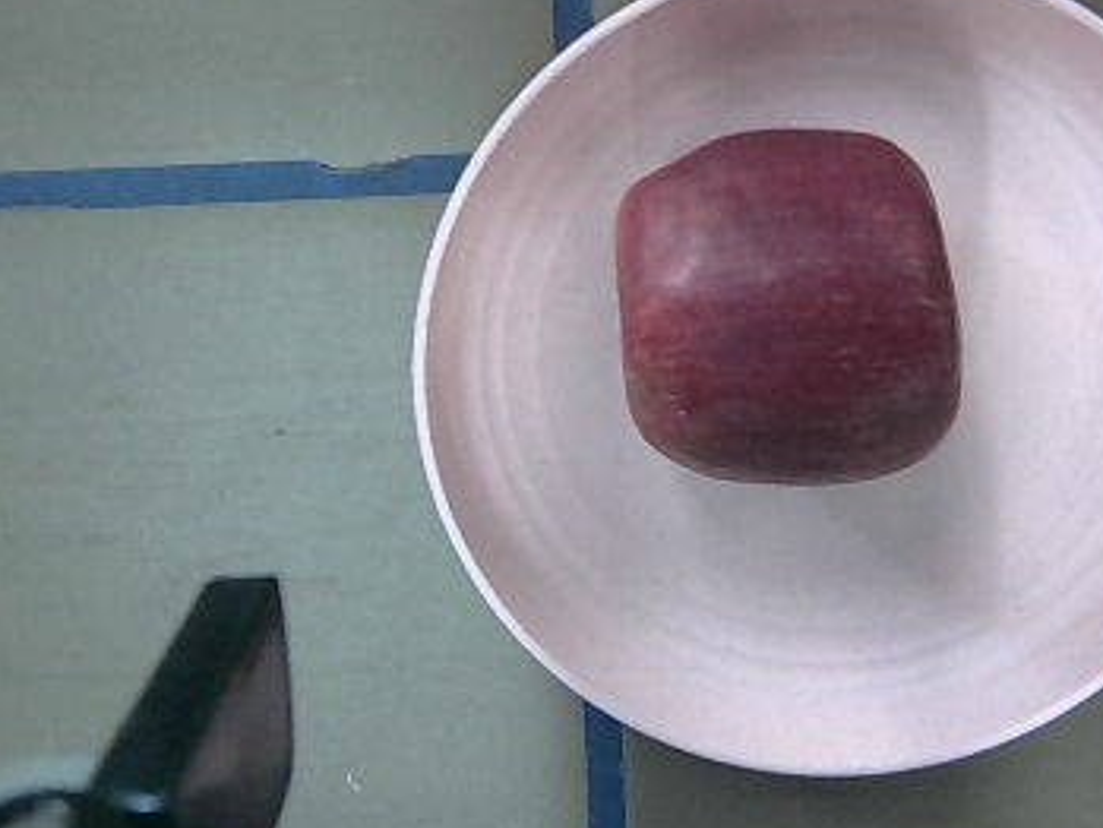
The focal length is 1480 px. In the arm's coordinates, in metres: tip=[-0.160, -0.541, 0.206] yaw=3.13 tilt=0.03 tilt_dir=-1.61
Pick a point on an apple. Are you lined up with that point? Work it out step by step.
Apple: pixel (779, 254)
Going straight down, the gripper lands at: (694, 342)
Offset right in the image ≈ 0.016 m
Offset up in the image ≈ 0.016 m
Image right, in the arm's axes = (cos(yaw), sin(yaw)) = (cos(3.13), sin(3.13)) = (-1.000, 0.012)
Image up, in the arm's axes = (-sin(yaw), cos(yaw)) = (-0.012, -1.000)
Move = offset right × image right + offset up × image up = 0.016 × (-1.000, 0.012) + 0.016 × (-0.012, -1.000) = (-0.016, -0.016) m
New position = tip + move = (-0.160, -0.541) + (-0.016, -0.016) = (-0.176, -0.557) m
Length of the move = √((-0.016)² + (-0.016)²) = 0.023 m
Lined up (within 0.02 m)? 0.023 ≥ 0.02, so no
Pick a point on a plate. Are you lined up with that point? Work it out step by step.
Plate: pixel (892, 624)
Going straight down, the gripper lands at: (694, 342)
Offset right in the image ≈ 0.050 m
Offset up in the image ≈ -0.091 m
Image right, in the arm's axes = (cos(yaw), sin(yaw)) = (cos(3.13), sin(3.13)) = (-1.000, 0.012)
Image up, in the arm's axes = (-sin(yaw), cos(yaw)) = (-0.012, -1.000)
Move = offset right × image right + offset up × image up = 0.050 × (-1.000, 0.012) + (-0.091) × (-0.012, -1.000) = (-0.049, 0.092) m
New position = tip + move = (-0.160, -0.541) + (-0.049, 0.092) = (-0.209, -0.449) m
Length of the move = √((-0.049)² + 0.092²) = 0.104 m
Lined up (within 0.02 m)? 0.104 ≥ 0.02, so no
